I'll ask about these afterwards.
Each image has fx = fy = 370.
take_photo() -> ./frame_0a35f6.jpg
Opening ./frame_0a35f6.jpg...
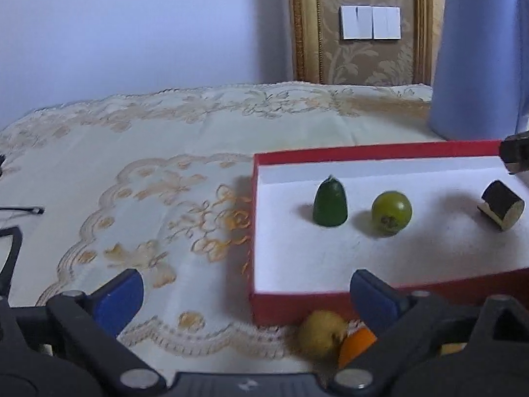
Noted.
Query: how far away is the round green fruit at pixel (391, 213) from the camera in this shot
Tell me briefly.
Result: Depth: 274 mm.
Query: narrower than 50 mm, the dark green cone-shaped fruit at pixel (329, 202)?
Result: Yes
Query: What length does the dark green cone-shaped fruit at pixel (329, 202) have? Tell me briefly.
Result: 44 mm.
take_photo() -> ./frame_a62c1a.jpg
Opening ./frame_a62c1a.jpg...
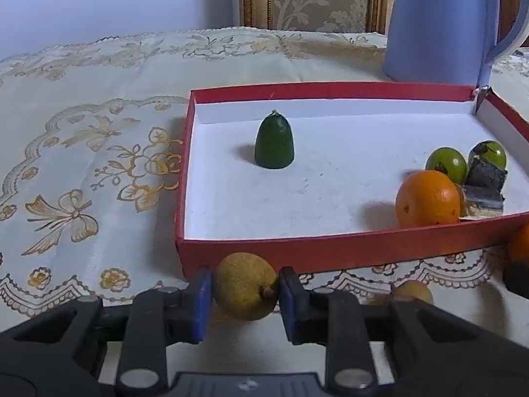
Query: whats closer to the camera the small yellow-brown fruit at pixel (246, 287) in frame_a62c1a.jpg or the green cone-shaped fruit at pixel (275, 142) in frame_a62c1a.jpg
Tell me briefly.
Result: Pretty sure it's the small yellow-brown fruit.
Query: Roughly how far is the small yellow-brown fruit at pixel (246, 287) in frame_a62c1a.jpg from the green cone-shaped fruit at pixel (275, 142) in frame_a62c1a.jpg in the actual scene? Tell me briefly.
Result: Just about 154 mm.
